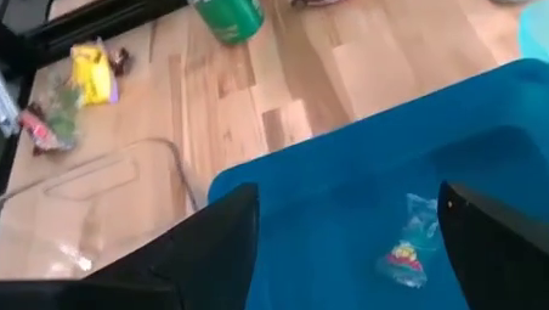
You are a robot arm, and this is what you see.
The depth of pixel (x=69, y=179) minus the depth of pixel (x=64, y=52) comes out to -11.6 cm.
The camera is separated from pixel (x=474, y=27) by 35.0 cm.
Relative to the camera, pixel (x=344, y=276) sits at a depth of 29.5 cm.
